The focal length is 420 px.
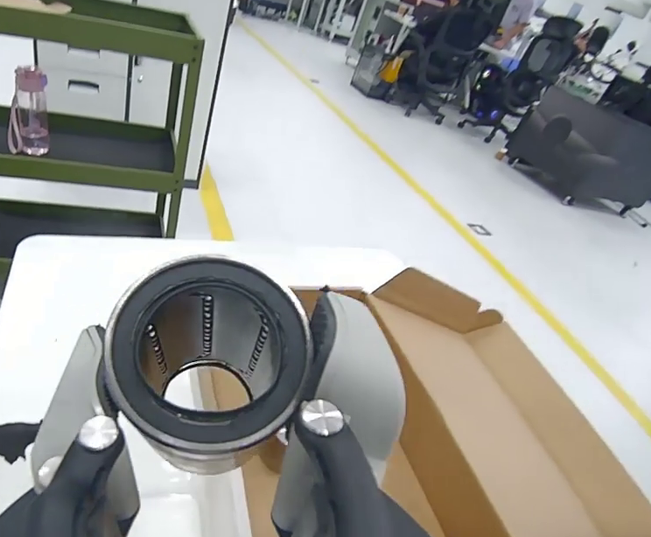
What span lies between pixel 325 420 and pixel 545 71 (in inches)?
181.04

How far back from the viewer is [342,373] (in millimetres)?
102

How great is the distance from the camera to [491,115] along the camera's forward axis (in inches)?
173.42

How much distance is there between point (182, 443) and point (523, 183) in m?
3.679

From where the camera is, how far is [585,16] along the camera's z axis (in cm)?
528.1

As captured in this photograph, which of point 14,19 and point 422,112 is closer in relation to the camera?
point 14,19

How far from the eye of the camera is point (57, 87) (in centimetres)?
160.9

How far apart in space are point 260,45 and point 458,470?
5068 mm

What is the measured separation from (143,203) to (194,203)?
233mm

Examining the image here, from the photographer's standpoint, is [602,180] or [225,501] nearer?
[225,501]

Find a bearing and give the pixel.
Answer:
(208, 358)

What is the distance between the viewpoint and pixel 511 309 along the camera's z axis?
6.320 feet

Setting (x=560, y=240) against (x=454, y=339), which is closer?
(x=454, y=339)

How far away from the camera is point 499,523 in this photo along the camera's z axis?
337 mm

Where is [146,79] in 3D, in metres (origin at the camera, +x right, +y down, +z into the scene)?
(-0.741, -0.793, 1.715)

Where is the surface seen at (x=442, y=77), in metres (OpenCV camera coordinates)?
(0.987, -1.665, 4.176)

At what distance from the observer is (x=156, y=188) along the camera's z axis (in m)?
1.077

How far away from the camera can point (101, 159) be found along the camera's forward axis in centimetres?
109.0
